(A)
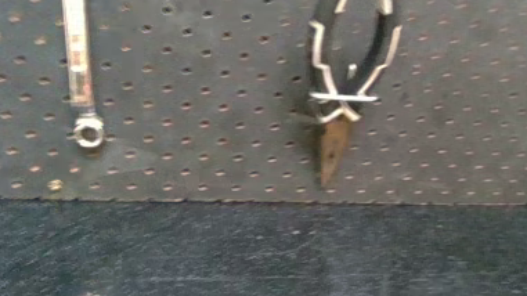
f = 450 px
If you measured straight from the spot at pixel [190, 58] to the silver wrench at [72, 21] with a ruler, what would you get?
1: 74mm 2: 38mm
1
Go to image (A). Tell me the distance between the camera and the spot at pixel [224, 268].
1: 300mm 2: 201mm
1
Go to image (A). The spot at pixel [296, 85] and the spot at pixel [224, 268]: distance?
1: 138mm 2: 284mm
1
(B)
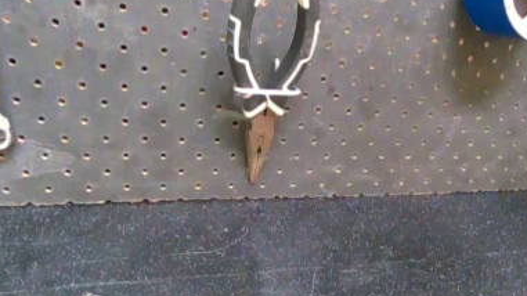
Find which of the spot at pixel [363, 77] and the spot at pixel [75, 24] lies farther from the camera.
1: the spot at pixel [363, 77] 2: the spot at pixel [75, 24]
1
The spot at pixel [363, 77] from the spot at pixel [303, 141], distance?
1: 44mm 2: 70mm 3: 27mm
2
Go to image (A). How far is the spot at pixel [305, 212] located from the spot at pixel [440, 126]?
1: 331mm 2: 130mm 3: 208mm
2
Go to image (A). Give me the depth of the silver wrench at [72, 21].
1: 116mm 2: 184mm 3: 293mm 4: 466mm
3
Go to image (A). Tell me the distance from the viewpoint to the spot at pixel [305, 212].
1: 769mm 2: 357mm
2
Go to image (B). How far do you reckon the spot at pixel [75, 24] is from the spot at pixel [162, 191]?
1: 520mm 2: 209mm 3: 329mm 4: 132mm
4
